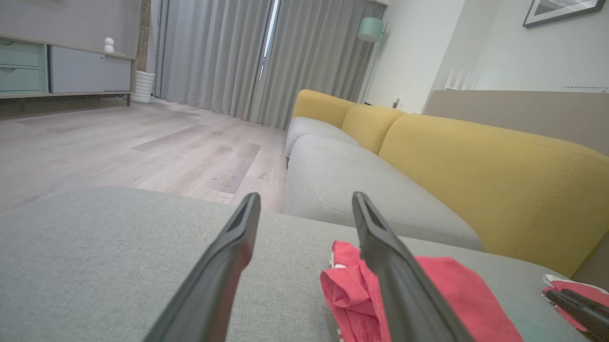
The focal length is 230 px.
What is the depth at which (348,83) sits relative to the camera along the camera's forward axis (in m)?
3.494

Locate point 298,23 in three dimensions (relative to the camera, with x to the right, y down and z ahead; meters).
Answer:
(-0.082, -2.186, 3.169)

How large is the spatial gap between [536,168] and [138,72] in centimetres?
333.7

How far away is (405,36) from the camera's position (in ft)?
7.821

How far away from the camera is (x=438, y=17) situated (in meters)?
1.838

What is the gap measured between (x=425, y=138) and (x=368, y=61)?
2742 millimetres

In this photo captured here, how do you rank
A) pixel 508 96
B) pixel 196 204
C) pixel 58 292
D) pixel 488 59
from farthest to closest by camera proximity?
1. pixel 488 59
2. pixel 508 96
3. pixel 196 204
4. pixel 58 292

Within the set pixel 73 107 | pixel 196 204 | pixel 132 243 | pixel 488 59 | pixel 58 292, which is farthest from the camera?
pixel 73 107

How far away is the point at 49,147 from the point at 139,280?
151.8cm

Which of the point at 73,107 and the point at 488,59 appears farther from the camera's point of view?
the point at 73,107

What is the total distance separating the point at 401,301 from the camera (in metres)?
0.061

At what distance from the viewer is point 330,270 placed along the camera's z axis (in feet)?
0.753

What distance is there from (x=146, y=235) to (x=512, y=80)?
1.976m

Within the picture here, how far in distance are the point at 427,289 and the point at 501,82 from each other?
6.518 feet

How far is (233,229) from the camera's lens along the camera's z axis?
0.278 feet

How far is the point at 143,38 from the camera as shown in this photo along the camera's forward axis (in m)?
2.522

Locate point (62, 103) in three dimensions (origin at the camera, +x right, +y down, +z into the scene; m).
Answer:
(-2.047, -0.657, 1.863)

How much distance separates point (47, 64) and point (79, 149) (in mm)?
794

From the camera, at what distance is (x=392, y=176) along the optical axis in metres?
0.951

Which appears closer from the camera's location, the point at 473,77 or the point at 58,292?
the point at 58,292

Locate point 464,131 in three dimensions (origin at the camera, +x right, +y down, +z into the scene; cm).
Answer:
(67.7, -21.1, 96.3)

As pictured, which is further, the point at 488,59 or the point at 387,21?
the point at 387,21

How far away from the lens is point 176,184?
1.172 m
